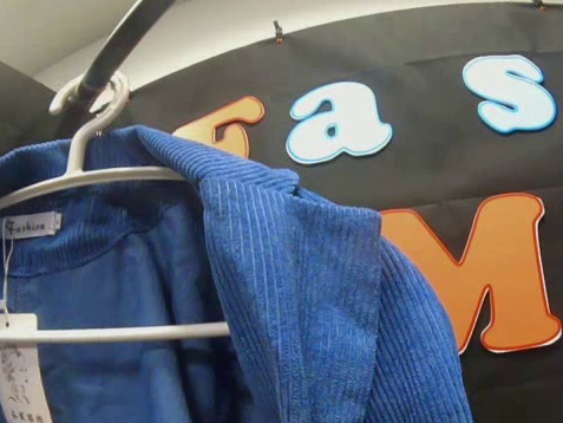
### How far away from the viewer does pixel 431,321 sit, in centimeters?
15.7 centimetres.

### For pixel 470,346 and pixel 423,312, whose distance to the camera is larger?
Pixel 470,346.

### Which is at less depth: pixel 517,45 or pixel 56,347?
Pixel 56,347.

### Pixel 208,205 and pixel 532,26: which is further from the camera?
Pixel 532,26.

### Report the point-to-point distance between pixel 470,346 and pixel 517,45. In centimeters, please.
83.3 centimetres.

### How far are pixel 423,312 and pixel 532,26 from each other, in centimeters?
107.2 centimetres.

